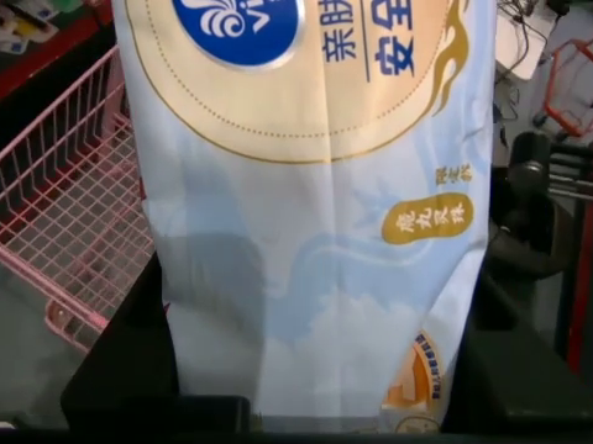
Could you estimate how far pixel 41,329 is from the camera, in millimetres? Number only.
1099
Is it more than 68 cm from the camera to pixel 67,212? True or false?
true
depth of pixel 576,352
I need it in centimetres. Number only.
159.1
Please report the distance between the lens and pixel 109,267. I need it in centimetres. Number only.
120.0
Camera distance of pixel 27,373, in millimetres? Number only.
1053
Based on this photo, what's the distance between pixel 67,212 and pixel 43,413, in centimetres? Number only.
57.3
